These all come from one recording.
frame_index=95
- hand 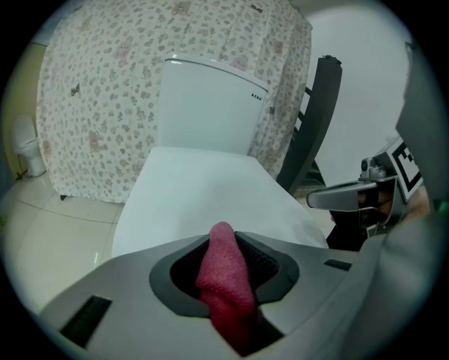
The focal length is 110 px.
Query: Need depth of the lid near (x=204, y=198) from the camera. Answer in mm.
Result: approx. 188 millimeters
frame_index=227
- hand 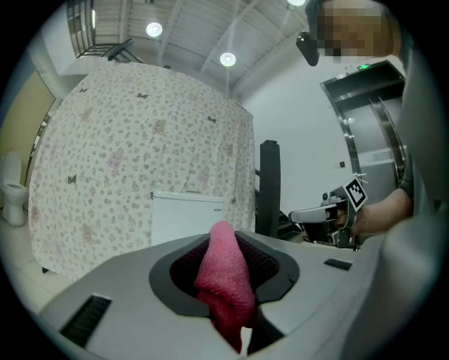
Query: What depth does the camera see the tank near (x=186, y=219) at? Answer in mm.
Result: approx. 446 millimeters
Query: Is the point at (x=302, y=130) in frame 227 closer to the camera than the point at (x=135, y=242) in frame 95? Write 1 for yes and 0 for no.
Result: 0
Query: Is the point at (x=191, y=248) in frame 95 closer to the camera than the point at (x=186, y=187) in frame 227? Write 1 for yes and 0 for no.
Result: 1
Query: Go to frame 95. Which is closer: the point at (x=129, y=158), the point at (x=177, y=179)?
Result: the point at (x=177, y=179)
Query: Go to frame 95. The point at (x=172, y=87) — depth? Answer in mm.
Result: approx. 224 millimeters
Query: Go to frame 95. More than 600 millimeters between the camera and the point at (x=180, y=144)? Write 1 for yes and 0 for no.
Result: 0
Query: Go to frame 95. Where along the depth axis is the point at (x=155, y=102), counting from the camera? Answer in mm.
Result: approx. 374 millimeters
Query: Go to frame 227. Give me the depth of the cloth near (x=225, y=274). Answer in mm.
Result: approx. 58 millimeters
